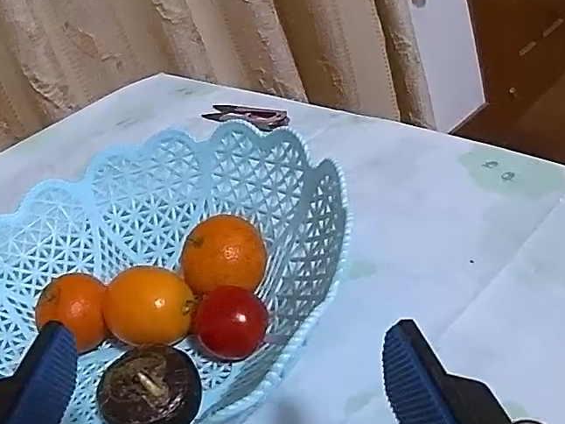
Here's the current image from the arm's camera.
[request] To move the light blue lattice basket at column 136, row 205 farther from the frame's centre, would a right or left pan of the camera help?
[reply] Right.
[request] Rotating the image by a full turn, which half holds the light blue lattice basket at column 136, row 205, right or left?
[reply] Left.
